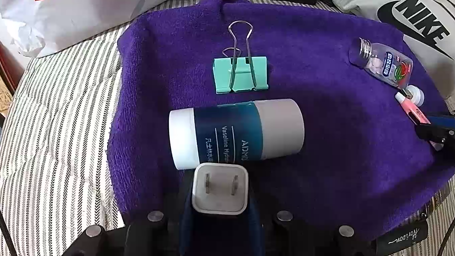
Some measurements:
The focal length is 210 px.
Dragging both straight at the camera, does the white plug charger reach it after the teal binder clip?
no

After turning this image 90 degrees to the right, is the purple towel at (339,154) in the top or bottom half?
bottom

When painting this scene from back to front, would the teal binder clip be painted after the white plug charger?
no

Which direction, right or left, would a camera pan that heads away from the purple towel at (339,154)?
left

